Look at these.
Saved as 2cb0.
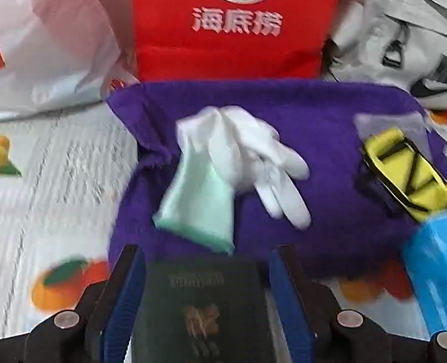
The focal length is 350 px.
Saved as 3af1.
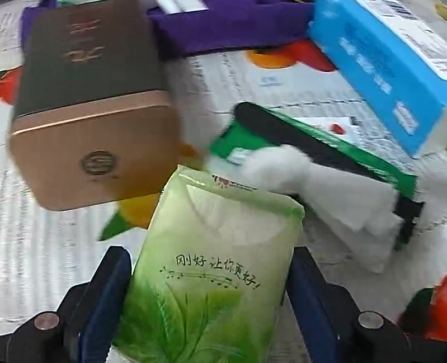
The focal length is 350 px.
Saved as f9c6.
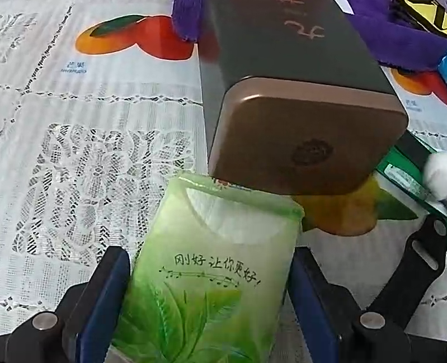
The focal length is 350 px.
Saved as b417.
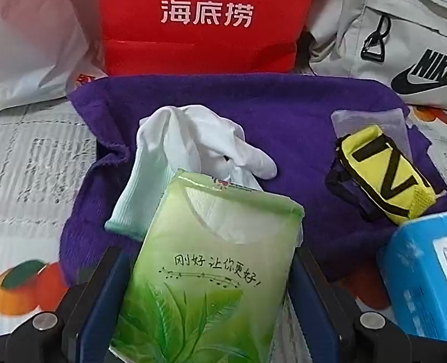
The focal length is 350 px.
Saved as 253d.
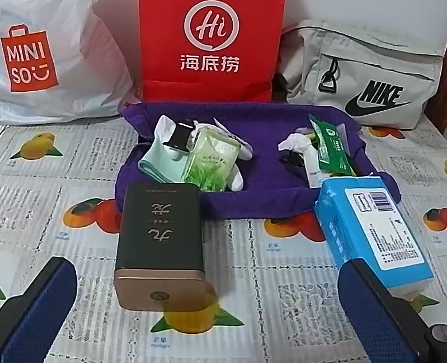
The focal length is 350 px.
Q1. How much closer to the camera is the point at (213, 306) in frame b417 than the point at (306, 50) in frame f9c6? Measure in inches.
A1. 1.5 inches.

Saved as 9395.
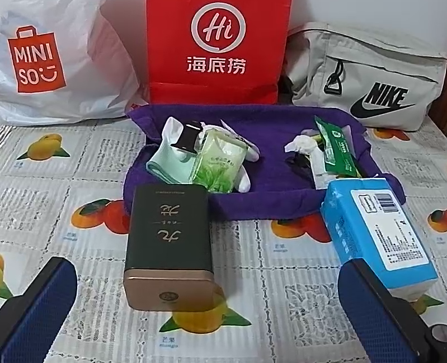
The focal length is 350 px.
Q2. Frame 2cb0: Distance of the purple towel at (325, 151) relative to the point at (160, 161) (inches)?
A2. 7.1 inches.

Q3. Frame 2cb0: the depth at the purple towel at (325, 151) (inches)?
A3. 14.0 inches.

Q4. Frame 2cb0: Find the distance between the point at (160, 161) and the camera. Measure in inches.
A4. 10.6 inches.

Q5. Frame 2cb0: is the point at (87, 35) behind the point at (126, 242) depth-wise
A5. Yes.

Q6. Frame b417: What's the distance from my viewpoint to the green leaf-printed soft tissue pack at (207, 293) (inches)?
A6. 3.8 inches.

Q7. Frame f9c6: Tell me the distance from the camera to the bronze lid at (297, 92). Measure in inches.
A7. 4.7 inches.

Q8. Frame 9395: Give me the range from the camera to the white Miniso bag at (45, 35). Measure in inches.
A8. 15.5 inches.

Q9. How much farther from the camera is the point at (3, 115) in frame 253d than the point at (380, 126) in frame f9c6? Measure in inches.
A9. 14.3 inches.

